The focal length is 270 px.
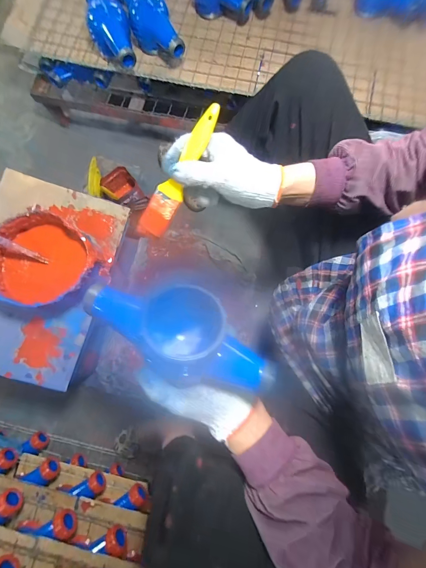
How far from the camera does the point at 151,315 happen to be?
2.448 ft

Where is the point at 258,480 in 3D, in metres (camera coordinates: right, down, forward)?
(0.049, 0.209, 0.289)

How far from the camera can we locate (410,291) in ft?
0.687

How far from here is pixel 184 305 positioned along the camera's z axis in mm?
761

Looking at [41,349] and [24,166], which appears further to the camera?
[24,166]

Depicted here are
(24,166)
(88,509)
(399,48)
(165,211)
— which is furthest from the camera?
(24,166)

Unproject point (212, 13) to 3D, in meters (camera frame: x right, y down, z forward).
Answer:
(-0.001, -0.676, 0.677)

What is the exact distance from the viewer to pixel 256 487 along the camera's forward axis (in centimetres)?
28.9

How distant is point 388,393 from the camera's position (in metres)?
0.224

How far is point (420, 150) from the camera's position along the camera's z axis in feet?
1.060

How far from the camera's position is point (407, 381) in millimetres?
206

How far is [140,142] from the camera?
87.0 cm

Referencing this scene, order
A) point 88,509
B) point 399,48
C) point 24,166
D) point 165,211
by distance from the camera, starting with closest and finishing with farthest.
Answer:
point 165,211 → point 88,509 → point 399,48 → point 24,166

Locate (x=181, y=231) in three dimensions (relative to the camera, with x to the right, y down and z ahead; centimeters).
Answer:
(-9.1, -15.0, 77.7)

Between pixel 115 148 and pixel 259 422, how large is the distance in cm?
89.4

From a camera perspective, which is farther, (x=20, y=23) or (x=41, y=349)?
(x=20, y=23)

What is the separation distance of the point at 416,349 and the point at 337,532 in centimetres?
22.5

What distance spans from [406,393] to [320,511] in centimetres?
16.1

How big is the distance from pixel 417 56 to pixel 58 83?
0.890m

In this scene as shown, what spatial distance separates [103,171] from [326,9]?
703mm

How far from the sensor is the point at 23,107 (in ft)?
3.145

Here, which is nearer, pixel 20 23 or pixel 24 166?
pixel 20 23

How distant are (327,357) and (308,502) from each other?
162 mm
